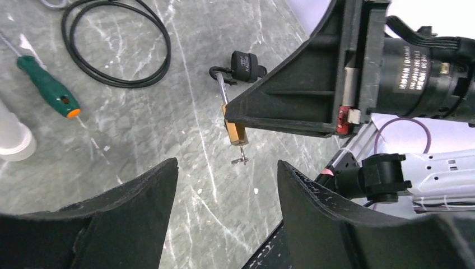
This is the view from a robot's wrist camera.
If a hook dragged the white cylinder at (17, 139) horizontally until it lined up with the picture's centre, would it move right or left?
Right.
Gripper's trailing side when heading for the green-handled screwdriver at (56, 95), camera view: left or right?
Right.
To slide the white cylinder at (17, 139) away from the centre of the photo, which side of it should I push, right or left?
Right.
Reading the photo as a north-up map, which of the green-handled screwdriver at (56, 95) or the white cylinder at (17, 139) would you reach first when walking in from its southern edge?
The white cylinder.
